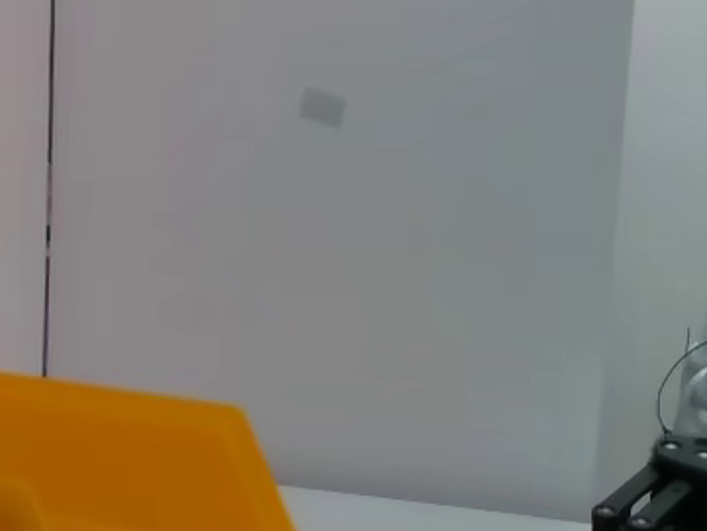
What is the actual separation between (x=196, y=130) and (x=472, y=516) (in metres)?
0.323

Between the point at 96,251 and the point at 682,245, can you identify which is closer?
the point at 96,251

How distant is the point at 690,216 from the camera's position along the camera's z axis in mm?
2275

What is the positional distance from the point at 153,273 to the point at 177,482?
1.160ft

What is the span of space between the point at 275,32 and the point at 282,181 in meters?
0.100

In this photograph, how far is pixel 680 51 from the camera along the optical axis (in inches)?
88.97

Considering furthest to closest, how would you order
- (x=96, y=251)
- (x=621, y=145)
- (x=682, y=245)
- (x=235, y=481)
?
(x=682, y=245)
(x=96, y=251)
(x=621, y=145)
(x=235, y=481)

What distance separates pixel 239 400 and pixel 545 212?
0.251 m

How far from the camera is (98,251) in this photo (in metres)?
0.857

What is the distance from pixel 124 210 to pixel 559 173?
0.305 meters

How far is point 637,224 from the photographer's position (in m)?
2.297

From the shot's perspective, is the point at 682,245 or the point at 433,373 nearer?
the point at 433,373

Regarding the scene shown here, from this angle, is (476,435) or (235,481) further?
(476,435)

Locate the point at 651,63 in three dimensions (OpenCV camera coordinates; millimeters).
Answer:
(565, -383, 2271)

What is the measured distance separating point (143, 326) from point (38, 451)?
1.086ft

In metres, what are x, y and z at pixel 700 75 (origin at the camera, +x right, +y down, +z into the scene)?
(0.654, -0.359, 2.256)

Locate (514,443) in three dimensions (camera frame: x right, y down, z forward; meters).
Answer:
(0.107, 0.119, 0.790)

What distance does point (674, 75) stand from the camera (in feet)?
7.429

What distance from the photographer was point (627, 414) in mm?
2326

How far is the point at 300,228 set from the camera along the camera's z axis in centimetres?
81.9

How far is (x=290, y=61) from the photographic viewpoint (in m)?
0.812

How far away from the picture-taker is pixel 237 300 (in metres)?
0.834

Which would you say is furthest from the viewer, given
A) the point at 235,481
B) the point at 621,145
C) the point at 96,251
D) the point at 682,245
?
the point at 682,245
